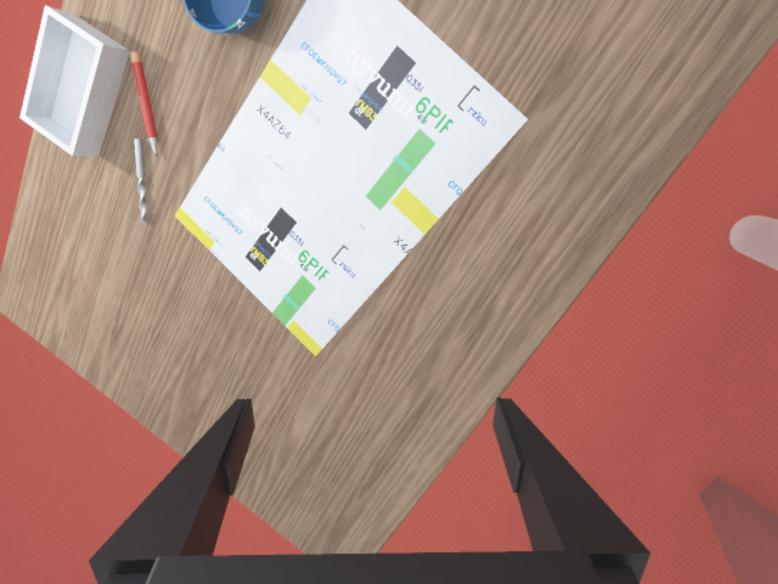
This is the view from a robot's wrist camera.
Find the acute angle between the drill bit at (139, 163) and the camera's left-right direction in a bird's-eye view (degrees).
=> 86 deg.
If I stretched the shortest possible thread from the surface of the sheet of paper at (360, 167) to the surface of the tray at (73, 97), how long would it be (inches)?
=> 4.4 in.
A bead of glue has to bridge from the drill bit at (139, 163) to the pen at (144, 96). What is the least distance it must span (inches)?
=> 0.5 in.
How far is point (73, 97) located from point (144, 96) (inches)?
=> 3.9 in.
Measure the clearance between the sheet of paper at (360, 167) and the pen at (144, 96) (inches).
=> 1.8 in.
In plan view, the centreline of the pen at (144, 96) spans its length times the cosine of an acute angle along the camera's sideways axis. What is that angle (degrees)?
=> 83 deg.
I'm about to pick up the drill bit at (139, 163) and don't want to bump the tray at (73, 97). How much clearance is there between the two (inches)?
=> 1.6 in.
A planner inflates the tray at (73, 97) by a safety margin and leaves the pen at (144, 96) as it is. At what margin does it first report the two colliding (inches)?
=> 0.3 in.
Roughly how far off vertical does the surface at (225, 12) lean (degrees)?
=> 90 deg.
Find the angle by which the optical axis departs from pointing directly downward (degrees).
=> 23 deg.
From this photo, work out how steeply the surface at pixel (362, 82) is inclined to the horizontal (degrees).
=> 0 deg.
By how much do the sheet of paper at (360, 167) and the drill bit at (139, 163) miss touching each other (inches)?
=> 1.4 in.
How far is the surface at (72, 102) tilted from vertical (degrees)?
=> 90 deg.
